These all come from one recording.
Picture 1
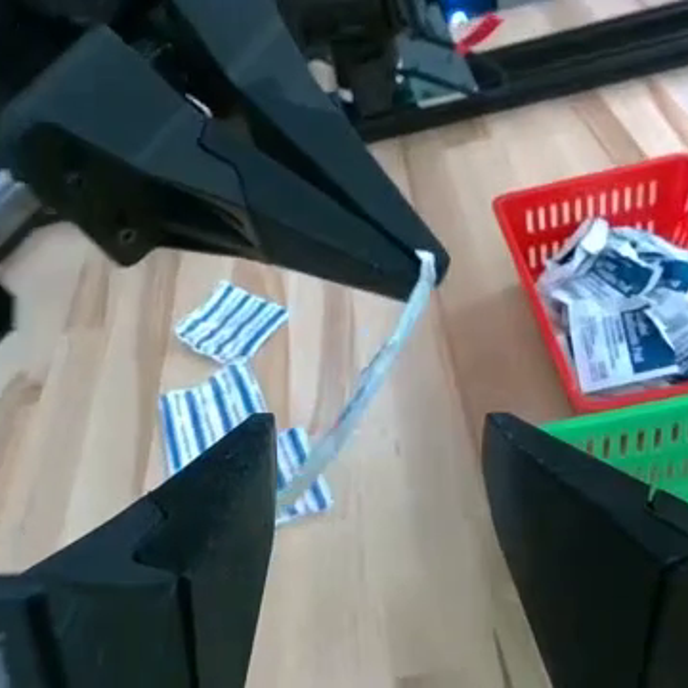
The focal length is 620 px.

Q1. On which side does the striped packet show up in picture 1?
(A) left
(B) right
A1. A

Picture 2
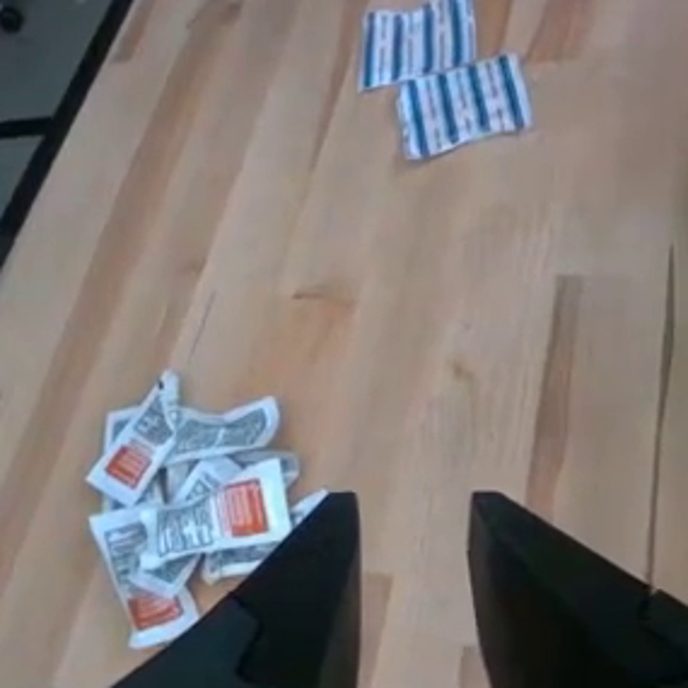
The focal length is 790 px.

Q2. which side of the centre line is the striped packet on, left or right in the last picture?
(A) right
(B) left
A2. A

